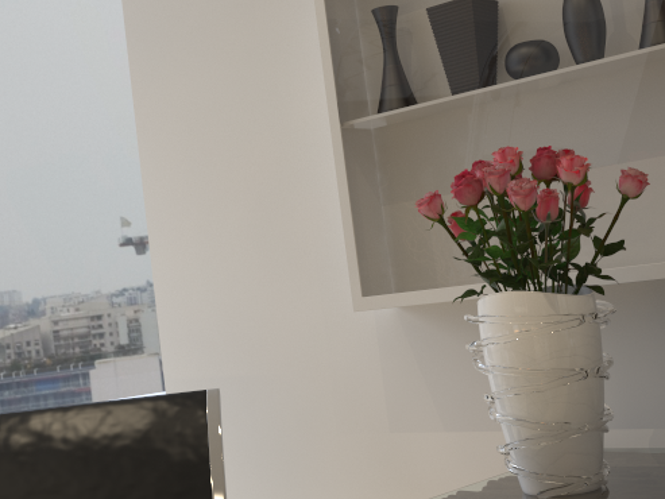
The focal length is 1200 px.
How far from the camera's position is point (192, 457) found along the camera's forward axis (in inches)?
119

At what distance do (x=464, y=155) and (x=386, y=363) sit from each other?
2.13ft

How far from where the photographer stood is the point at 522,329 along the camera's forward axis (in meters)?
2.21

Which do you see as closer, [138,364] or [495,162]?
[495,162]

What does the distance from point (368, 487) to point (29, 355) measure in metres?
3.50

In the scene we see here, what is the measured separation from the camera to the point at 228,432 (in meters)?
3.48

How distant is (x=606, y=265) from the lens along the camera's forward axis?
2.54 metres

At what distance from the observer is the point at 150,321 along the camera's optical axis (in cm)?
667

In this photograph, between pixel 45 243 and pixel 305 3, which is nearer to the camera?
pixel 305 3

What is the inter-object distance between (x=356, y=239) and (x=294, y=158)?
17.0 inches

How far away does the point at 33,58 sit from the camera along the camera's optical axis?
19.5ft

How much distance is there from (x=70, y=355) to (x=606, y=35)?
4465mm

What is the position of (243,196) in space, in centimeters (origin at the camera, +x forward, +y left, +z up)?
(340, 25, 15)

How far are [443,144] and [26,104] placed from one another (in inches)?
146

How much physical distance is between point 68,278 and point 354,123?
3.70m

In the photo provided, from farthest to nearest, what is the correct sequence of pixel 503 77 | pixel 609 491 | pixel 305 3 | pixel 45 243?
pixel 45 243
pixel 305 3
pixel 503 77
pixel 609 491

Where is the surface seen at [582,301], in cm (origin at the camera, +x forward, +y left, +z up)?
(222, -45, -9)

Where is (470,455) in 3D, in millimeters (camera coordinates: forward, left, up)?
(2974, -330, -498)

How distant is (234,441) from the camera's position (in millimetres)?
3467

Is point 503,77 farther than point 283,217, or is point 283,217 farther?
point 283,217

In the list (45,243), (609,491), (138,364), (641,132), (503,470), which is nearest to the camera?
(609,491)

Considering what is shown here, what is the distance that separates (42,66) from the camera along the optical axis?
19.6ft

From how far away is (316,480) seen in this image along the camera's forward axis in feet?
10.8
